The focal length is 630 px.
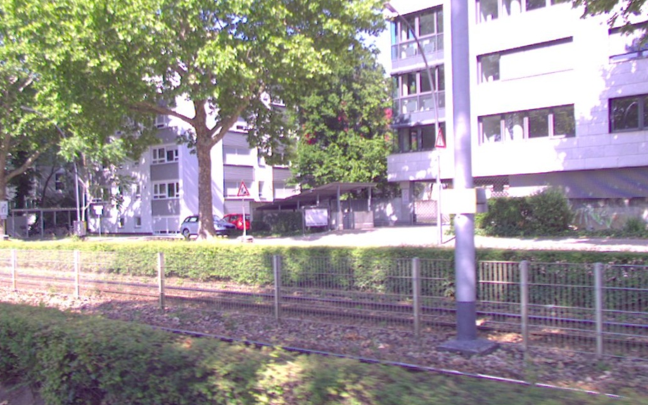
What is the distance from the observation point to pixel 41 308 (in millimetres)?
10763

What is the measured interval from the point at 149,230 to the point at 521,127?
31.9 metres

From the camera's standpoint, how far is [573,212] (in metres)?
25.5

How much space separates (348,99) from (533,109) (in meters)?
22.2

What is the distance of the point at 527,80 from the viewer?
110ft

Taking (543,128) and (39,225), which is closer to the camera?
(543,128)

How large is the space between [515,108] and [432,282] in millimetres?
25707

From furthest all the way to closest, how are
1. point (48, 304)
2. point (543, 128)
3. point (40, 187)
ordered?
point (40, 187)
point (543, 128)
point (48, 304)

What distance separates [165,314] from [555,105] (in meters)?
27.7

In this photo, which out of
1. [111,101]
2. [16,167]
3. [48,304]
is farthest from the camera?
[16,167]

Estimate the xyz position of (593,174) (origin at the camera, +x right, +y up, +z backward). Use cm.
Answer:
(1338, 135, -3215)

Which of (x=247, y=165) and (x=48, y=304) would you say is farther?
(x=247, y=165)

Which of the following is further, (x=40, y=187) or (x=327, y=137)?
(x=40, y=187)

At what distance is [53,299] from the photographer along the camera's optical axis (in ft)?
40.0

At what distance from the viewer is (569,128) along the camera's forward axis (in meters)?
37.6

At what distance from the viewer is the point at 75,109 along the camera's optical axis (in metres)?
27.1

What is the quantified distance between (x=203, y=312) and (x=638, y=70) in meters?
27.6

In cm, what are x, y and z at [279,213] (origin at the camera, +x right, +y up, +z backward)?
(-280, -71, -3851)

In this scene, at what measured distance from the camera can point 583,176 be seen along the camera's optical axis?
32377mm

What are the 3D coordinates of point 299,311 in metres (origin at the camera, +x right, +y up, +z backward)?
(-0.37, -1.59, -9.42)

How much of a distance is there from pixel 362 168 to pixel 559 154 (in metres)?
23.1

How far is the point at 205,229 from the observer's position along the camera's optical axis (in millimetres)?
32038

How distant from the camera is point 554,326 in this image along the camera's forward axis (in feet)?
25.6
